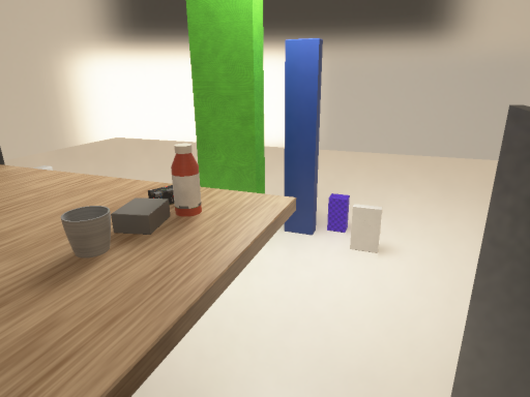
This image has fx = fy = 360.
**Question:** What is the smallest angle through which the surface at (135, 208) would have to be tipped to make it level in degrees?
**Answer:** 0

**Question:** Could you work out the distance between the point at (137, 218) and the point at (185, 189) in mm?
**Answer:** 101

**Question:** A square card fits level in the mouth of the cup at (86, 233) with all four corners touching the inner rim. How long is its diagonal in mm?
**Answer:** 59

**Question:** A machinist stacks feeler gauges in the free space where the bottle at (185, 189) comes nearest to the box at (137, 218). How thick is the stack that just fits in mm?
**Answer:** 12

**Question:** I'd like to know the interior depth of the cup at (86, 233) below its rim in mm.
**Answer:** 54

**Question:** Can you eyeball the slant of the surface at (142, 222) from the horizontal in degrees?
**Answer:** 90

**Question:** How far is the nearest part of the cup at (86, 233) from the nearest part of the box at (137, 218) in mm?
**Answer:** 32

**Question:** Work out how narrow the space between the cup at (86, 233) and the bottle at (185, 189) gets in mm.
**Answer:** 134

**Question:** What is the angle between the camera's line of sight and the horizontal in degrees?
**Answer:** 19

